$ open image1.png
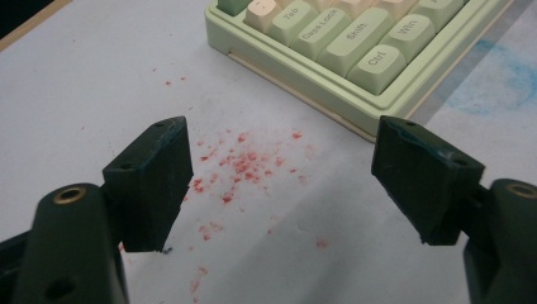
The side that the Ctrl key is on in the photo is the right.
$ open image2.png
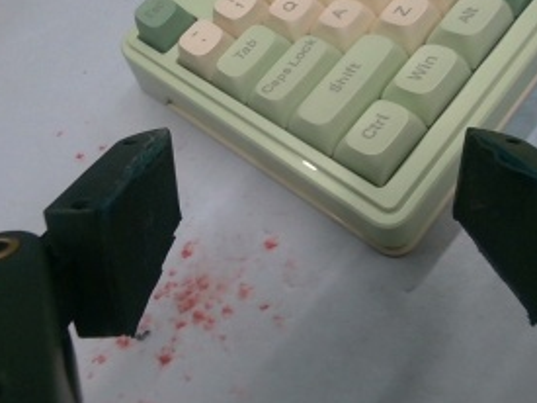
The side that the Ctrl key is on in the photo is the right.
